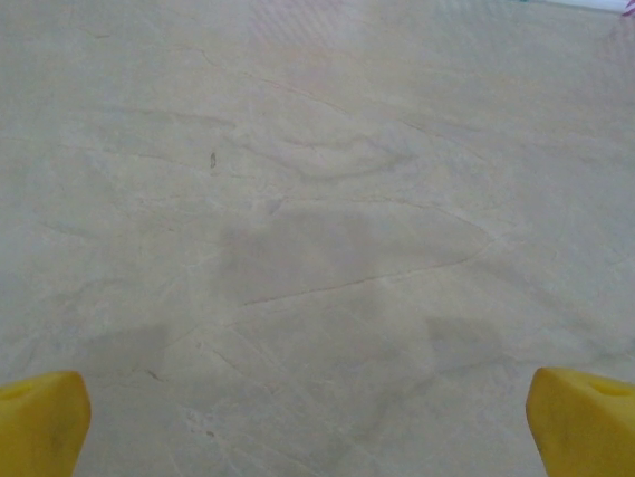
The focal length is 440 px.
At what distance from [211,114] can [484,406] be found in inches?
7.51

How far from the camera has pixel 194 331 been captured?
0.159m

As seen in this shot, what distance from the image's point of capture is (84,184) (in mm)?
195

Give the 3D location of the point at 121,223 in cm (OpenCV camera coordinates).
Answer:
(-8.4, -0.6, 18.4)

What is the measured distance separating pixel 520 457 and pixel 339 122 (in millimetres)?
180

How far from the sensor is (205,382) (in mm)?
148

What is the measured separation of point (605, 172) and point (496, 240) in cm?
9.9

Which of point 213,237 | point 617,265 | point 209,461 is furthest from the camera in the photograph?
point 617,265

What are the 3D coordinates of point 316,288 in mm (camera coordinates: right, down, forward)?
(-1, 20, 178)

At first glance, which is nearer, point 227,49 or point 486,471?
point 486,471

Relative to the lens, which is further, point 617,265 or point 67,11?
point 67,11

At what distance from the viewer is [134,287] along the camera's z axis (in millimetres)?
167

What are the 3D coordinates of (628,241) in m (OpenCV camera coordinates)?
(0.154, 0.002, 0.220)

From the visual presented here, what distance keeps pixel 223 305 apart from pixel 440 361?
84mm

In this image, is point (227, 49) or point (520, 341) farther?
point (227, 49)

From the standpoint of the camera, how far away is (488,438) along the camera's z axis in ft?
0.495

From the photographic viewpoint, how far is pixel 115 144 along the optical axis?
0.213m

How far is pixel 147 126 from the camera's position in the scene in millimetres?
224

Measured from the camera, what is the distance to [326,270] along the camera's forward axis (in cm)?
18.4

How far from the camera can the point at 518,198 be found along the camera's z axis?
0.752 feet

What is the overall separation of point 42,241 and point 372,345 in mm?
138

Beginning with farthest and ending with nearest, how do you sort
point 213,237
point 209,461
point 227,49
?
point 227,49 → point 213,237 → point 209,461

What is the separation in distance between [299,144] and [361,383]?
5.06 inches
